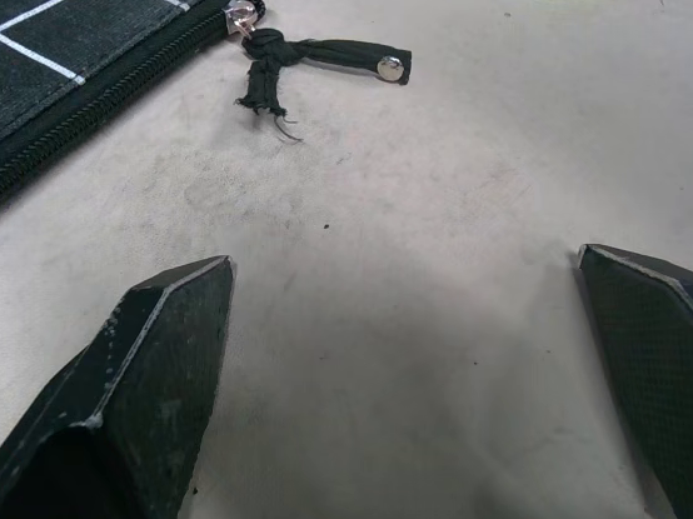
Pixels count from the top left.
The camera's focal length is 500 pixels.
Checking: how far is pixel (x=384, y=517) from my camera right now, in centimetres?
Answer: about 8 cm
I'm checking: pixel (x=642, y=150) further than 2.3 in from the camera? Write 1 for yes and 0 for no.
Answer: 1
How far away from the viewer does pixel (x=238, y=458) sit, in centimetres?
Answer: about 9 cm
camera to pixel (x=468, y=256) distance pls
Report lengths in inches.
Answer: about 4 in
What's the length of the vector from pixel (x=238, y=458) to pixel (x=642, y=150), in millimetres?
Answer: about 119 mm
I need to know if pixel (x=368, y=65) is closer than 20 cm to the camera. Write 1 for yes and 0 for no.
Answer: 1
